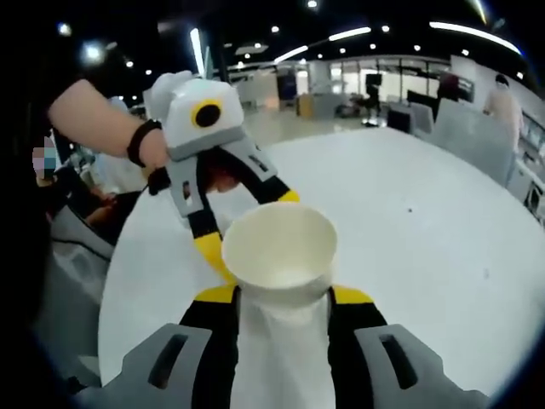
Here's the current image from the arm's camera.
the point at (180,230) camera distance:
30.2 cm
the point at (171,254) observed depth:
25.3 cm
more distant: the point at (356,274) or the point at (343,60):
the point at (343,60)
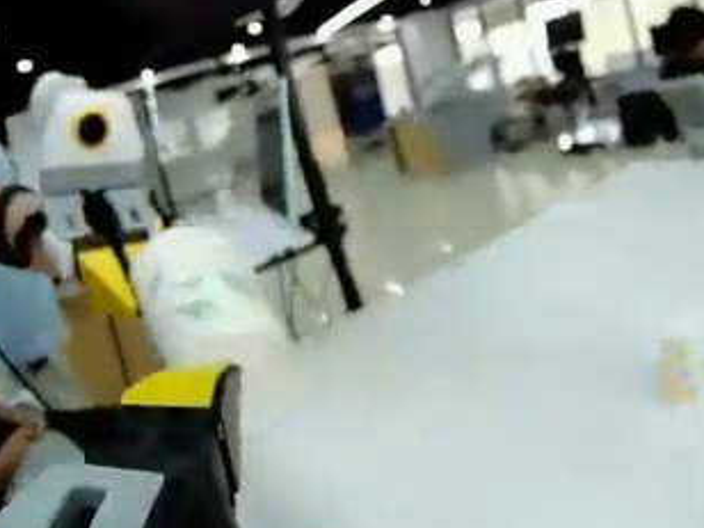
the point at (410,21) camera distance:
490.8 cm
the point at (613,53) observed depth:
442.8 cm
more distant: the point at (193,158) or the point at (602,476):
the point at (193,158)
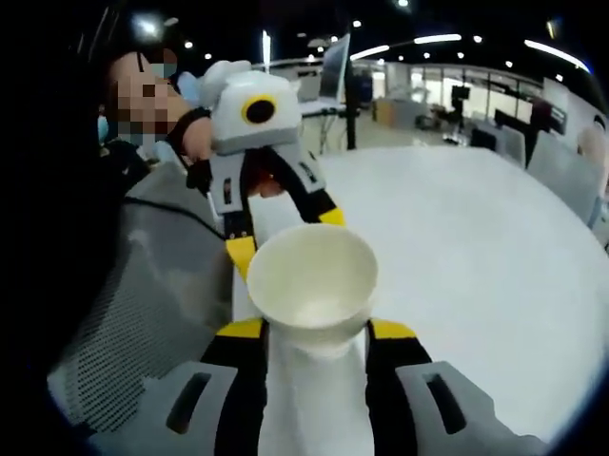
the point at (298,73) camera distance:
454.2 cm
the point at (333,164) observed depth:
53.1 cm
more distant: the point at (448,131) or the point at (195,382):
the point at (448,131)
